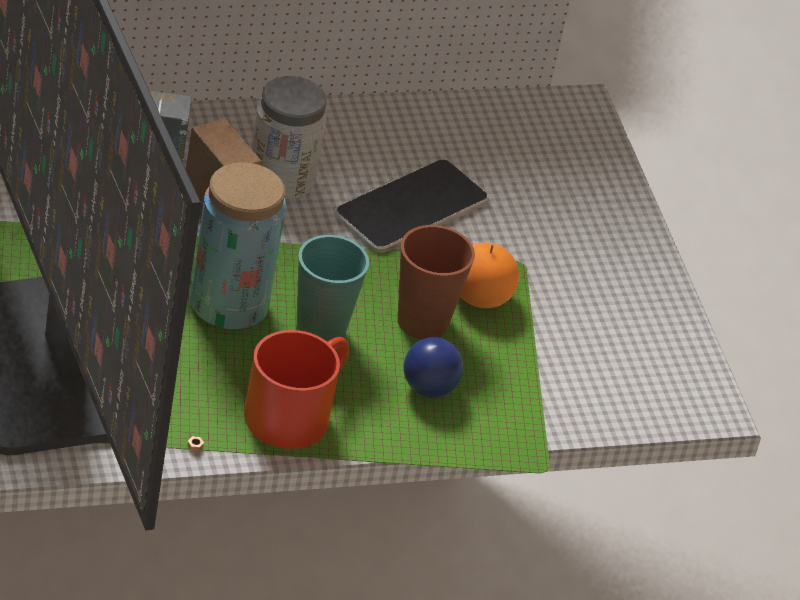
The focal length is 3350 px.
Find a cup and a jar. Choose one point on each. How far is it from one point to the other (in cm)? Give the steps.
Cup: at (329, 284), depth ≈ 313.0 cm
Jar: at (291, 132), depth ≈ 328.9 cm
Difference in the image plane ≈ 15.6 cm
Depth difference = 328.9 - 313.0 = 15.9 cm
Straight-line distance = √(difference in the image plane² + depth difference²) = √(15.6² + 15.9²) = 22.3 cm
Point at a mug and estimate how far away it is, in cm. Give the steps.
Pixel: (293, 387)
Edges: (285, 447), (304, 332)
Span in pixels = √((304 - 285)² + (447 - 332)²) = 117 px
Real span ≈ 10.8 cm
Distance from the camera = focal length × real span / span in pixels = 3350 × 10.8 / 117 = 309.2 cm
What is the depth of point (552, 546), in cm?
412.9
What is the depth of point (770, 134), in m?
4.799
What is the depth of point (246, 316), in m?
3.187
